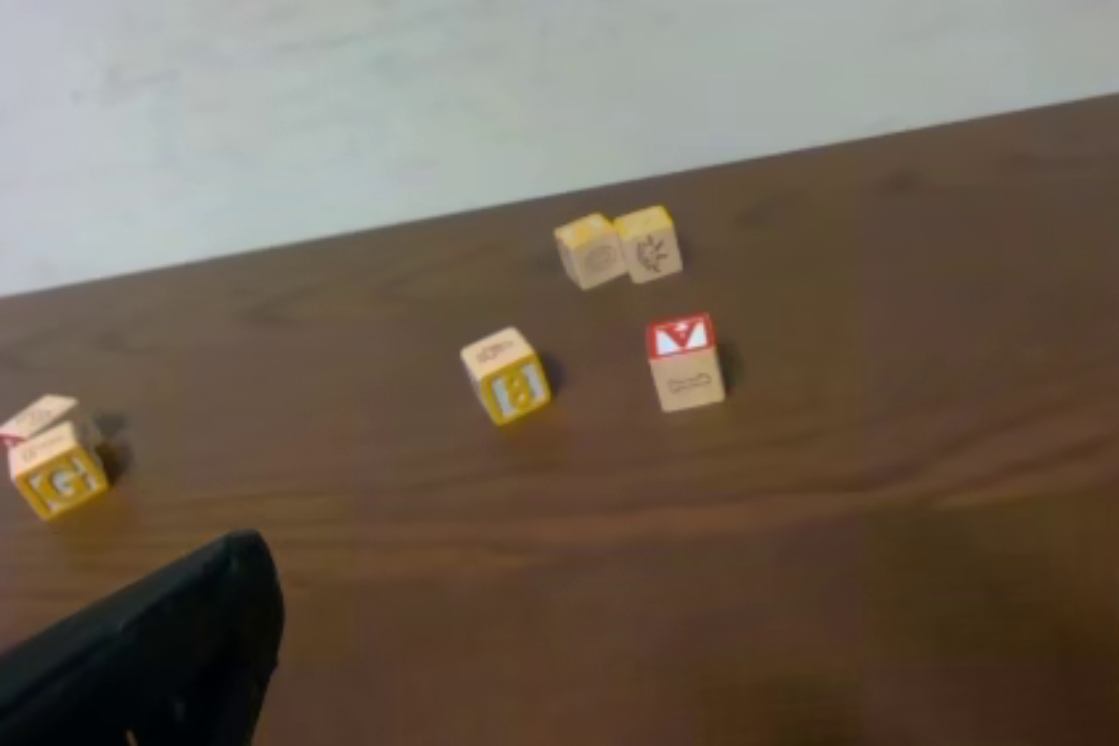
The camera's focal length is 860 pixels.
How wide does the hand have to open to take the blue-and-yellow printed cube at pixel (501, 361) in inches?
Answer: 1.2 inches
need distance the red-faced cube at pixel (678, 339) to the blue-and-yellow printed cube at pixel (501, 361)
Report lengths in inches.
Answer: 3.3 inches
